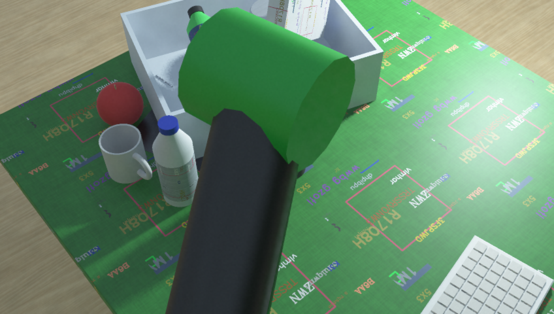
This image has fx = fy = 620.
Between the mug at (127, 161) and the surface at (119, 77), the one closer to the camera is the mug at (127, 161).
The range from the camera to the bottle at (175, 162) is 0.951 m.
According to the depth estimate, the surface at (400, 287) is 0.938 m from the camera.
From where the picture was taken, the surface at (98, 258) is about 0.973 m away.
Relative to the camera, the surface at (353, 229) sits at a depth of 1.006 m.
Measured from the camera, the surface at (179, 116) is 1.015 m away.
